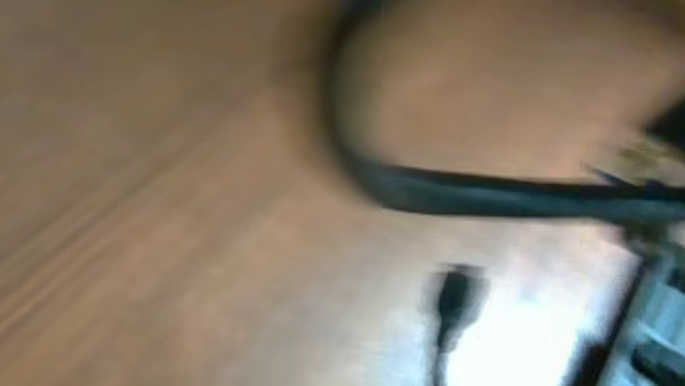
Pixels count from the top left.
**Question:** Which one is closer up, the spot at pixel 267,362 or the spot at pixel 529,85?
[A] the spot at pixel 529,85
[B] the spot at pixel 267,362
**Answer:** [B]

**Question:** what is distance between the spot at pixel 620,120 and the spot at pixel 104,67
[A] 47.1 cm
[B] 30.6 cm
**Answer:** [A]

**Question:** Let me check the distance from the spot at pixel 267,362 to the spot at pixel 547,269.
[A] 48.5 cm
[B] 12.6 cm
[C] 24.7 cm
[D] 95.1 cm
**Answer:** [C]

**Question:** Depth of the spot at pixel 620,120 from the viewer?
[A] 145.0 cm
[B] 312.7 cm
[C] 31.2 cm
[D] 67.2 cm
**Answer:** [D]

